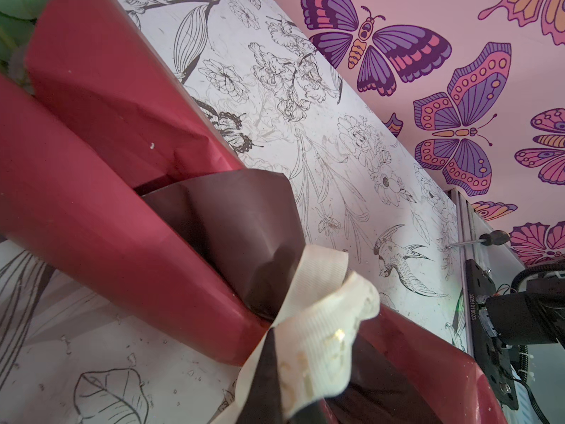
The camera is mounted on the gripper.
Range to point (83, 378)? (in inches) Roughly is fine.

5 inches

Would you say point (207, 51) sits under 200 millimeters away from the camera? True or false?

False

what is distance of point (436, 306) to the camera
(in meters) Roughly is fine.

0.33 meters

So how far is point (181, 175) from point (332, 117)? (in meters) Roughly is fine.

0.33 meters

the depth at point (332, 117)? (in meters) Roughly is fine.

0.40 meters

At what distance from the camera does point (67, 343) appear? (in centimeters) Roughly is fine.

13 centimeters

